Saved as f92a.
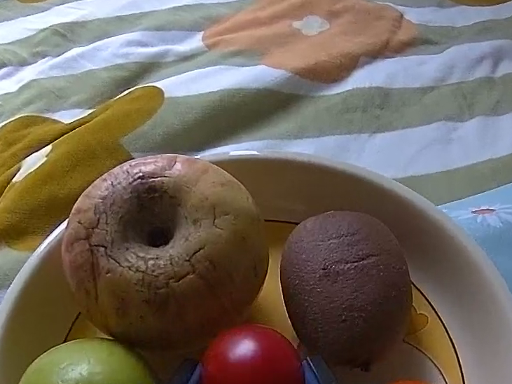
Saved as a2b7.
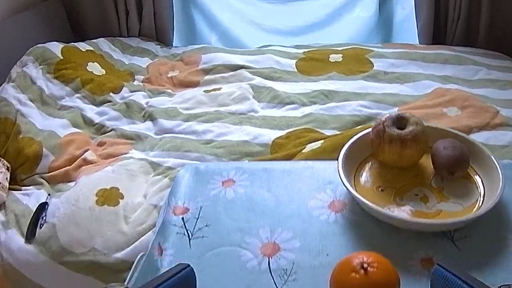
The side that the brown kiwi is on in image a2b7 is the right.
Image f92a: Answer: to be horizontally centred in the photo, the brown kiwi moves left.
